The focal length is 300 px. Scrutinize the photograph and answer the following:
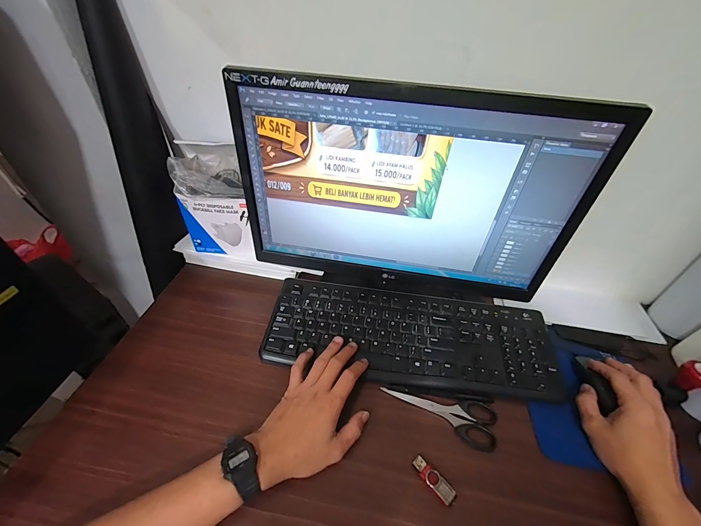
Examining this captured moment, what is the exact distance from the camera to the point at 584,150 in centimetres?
31.8

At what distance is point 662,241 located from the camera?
0.480 m

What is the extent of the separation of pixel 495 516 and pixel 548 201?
1.204ft

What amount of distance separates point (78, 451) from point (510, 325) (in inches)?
23.92

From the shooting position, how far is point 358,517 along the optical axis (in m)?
0.320

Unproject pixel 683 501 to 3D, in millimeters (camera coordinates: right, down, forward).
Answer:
(345, 247, 305)

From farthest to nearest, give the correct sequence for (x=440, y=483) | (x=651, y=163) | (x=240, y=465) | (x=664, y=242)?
1. (x=664, y=242)
2. (x=651, y=163)
3. (x=440, y=483)
4. (x=240, y=465)

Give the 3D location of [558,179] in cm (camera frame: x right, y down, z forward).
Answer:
(24.0, -9.7, 34.0)

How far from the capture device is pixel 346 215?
42.2 cm

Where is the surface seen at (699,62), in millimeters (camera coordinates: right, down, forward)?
(441, -254, 373)

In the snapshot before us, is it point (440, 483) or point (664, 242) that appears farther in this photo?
point (664, 242)

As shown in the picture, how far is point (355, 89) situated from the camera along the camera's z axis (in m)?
0.316

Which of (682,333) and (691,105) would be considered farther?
(682,333)

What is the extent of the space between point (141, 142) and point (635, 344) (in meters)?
0.901

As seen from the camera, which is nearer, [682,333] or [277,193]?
[277,193]

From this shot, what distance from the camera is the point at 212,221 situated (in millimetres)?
499

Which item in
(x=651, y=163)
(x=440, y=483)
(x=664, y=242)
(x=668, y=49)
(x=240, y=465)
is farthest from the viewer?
(x=664, y=242)

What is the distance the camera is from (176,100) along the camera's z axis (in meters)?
0.468

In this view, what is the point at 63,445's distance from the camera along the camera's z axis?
348 millimetres

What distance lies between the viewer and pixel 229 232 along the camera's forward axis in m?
0.510

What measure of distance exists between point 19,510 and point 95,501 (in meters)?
0.070

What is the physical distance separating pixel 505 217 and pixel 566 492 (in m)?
0.340

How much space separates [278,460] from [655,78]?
67.6 cm
